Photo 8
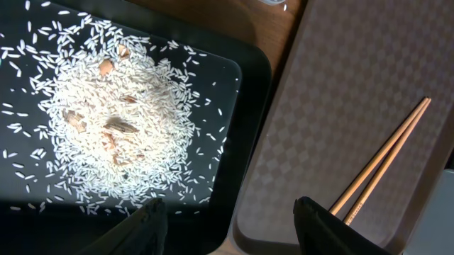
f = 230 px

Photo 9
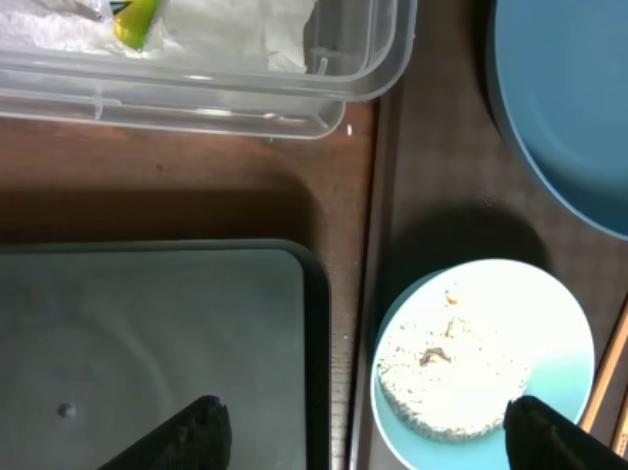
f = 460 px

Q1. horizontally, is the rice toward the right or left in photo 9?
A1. right

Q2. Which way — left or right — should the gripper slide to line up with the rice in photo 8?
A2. left

